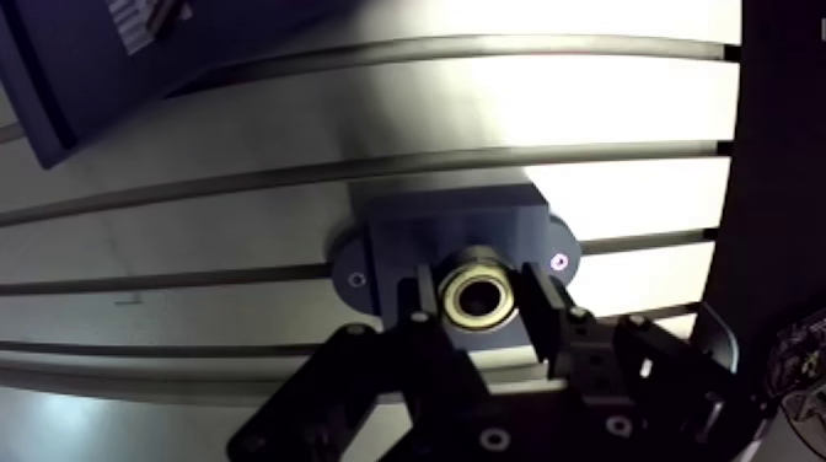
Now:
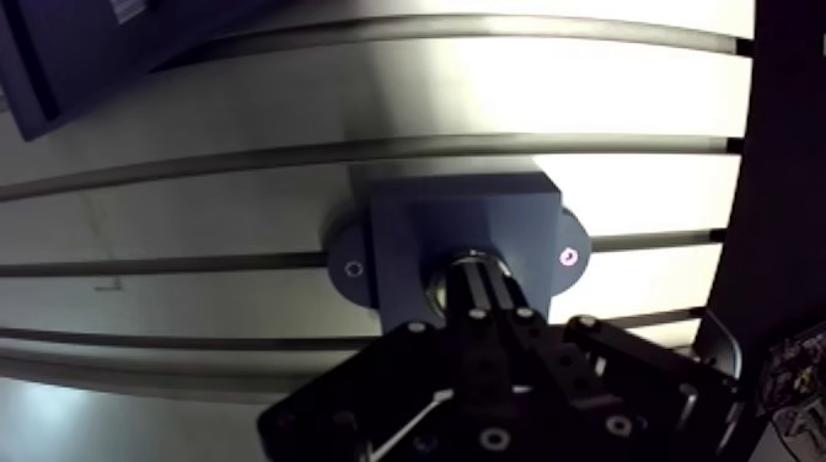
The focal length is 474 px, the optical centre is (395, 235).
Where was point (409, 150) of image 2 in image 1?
[408, 166]
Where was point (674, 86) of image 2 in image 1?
[662, 95]
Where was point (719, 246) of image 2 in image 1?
[712, 244]
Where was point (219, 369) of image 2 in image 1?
[235, 375]
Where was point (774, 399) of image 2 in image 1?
[783, 384]
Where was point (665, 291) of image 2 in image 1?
[659, 290]
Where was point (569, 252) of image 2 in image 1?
[560, 257]
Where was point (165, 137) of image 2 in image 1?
[175, 160]
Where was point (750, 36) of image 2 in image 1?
[738, 42]
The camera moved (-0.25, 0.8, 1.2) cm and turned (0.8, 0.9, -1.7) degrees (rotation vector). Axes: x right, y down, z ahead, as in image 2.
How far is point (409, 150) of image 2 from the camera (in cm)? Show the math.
Same point in image 1: (408, 166)
Lens distortion: small
With the camera's turn undone = (408, 166) rotated by (-0.8, -0.9, 1.7) degrees = (402, 173)
Disparity in y = 173 - 150 = 23 px
Pixels from centre = 173 - 235 = -62 px
Depth = (focal length * move down - pixels from centre * move ahead) / disparity = (474 * 0.8 - (-62) * 1.2) / 23 = (379.2 - (-74.4)) / 23 = 453.6 / 23 = 19.7 cm
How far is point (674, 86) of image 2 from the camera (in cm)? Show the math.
Same point in image 1: (662, 95)
Lens distortion: too large to triangulate
Depth by eye: about 17.6 cm
